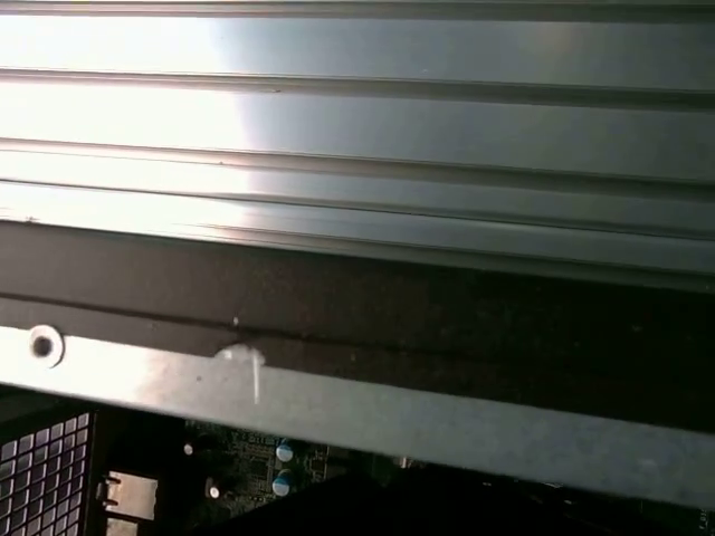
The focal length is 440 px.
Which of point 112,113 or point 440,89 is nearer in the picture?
point 440,89

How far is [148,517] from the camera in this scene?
6.89 inches

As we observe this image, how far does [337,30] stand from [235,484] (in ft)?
0.715

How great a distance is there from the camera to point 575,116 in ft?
0.639

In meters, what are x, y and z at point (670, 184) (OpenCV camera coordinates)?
(0.138, -0.040, 0.192)

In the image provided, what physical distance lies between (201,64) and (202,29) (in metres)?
0.018

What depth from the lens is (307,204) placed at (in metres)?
0.222

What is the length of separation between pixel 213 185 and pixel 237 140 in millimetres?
27

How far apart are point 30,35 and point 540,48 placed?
10.59 inches

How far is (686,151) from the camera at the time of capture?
7.41 inches

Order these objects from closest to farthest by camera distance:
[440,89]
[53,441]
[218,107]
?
[53,441] → [440,89] → [218,107]

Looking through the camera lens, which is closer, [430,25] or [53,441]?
[53,441]

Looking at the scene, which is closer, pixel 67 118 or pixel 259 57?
pixel 259 57

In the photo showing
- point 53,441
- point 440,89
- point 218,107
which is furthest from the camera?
point 218,107

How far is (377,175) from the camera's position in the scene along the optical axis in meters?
0.214

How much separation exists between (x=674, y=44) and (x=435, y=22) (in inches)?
4.02

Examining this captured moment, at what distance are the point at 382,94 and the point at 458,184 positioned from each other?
0.183 feet

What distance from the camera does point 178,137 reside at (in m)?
0.230

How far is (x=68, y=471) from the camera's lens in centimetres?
16.3

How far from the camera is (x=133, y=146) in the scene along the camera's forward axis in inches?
9.28

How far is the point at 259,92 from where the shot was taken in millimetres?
220

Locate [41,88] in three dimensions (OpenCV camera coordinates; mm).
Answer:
(-174, -104, 243)

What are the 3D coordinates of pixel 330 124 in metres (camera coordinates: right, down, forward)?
(-0.012, -0.074, 0.215)
